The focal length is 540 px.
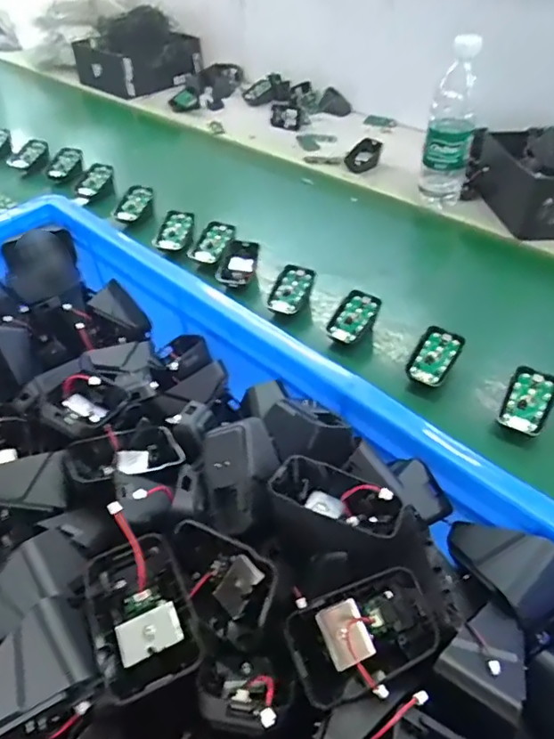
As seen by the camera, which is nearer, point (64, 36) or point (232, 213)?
point (232, 213)

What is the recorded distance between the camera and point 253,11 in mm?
1272

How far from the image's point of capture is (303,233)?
3.309ft

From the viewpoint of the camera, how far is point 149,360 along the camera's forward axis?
19.30 inches

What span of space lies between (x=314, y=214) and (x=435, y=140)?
0.803 ft

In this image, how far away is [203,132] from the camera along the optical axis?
1.106 m

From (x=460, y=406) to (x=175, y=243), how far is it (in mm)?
446

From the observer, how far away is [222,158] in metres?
1.088

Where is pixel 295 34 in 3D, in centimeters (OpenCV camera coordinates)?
(4.3, -78.1, 126.3)

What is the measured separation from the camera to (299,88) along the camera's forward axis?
1219mm

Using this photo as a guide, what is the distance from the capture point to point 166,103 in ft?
3.809

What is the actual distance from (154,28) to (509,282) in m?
0.965

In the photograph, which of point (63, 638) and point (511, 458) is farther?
point (511, 458)

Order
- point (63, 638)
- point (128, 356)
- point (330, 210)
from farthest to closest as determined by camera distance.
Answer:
1. point (330, 210)
2. point (128, 356)
3. point (63, 638)

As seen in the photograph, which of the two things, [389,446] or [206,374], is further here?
[206,374]

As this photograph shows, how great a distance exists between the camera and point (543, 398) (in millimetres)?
529

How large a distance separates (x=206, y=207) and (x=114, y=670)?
3.523 ft

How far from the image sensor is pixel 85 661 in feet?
0.785

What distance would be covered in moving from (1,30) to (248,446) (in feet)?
6.108

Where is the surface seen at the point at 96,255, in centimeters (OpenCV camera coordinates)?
(-18.4, -11.7, 55.4)

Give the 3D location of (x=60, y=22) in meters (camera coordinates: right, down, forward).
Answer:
(-0.520, -0.832, 1.299)

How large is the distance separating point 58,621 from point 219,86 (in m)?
1.201

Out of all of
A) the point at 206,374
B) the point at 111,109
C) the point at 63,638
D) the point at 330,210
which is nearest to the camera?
the point at 63,638
